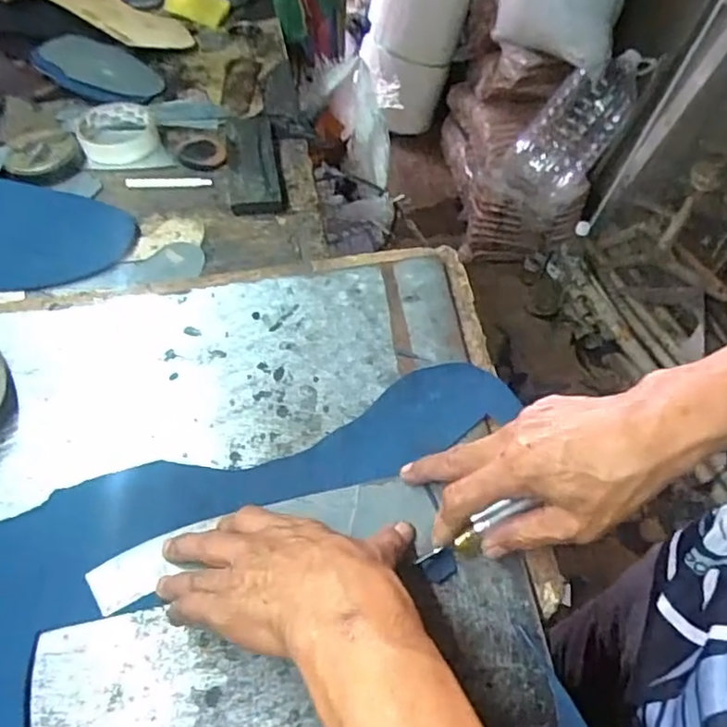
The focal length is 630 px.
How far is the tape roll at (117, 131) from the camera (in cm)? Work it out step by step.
Endpoints: (75, 133), (159, 134)
True size ≈ 9.3 cm
Size in pixels = √((159 − 75)² + (134 − 133)²) = 84 px
Distance from the camera = focal length × true size ÷ size in pixels = 630 × 9.3 ÷ 84 = 69.8 cm
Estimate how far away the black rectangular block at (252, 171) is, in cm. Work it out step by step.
Endpoints: (249, 117), (259, 214)
True size ≈ 10.5 cm
Size in pixels = √((259 − 249)² + (214 − 117)²) = 98 px
Distance from the camera = focal length × true size ÷ size in pixels = 630 × 10.5 ÷ 98 = 67.5 cm
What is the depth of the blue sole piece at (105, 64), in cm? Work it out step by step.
Endpoints: (32, 52), (163, 91)
True size ≈ 17.5 cm
Size in pixels = √((163 − 32)² + (91 − 52)²) = 137 px
Distance from the camera = focal length × true size ÷ size in pixels = 630 × 17.5 ÷ 137 = 80.5 cm
